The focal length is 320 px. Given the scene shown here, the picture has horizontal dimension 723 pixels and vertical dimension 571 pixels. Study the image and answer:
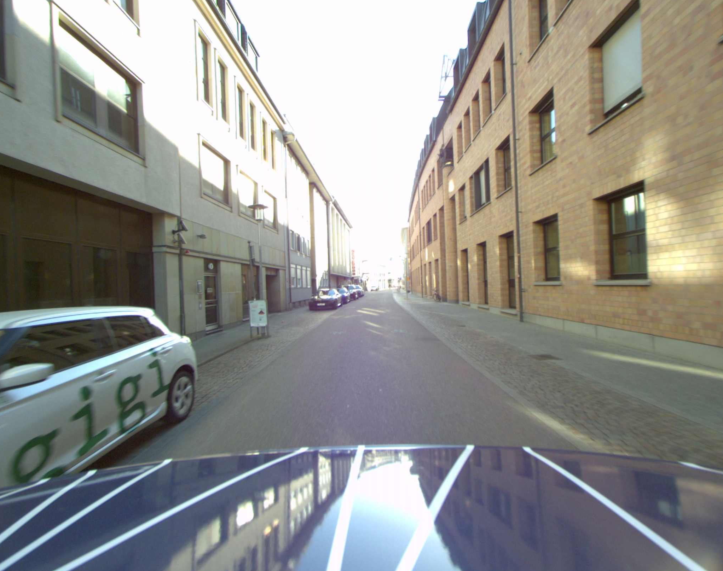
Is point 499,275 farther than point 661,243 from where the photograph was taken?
Yes

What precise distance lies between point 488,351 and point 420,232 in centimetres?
2714

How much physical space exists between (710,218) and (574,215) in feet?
11.5

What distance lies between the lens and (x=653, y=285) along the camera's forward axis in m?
6.26

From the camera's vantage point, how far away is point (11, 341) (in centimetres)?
247

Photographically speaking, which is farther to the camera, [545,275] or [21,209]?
[545,275]

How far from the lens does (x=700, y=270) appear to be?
17.5 ft

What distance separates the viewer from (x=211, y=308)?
474 inches

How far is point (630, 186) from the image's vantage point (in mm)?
6705

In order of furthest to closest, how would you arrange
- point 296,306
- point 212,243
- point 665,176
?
point 296,306 > point 212,243 > point 665,176

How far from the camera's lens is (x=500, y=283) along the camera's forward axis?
1387cm

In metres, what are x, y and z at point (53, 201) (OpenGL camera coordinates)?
(-6.29, 1.71, -6.57)

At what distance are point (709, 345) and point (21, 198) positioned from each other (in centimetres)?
1231

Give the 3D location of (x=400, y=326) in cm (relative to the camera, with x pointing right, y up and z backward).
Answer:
(150, -159, -1245)

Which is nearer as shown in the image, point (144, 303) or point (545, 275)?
point (144, 303)

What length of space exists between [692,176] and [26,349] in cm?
903

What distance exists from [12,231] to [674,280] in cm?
1197

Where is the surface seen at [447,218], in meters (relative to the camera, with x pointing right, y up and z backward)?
(6.01, 4.67, -22.51)

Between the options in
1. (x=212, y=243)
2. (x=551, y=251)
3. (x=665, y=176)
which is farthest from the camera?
(x=212, y=243)

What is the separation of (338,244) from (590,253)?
127 feet

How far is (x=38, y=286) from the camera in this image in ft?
20.6

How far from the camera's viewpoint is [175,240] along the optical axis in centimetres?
985

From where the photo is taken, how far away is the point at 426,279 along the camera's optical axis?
3333cm
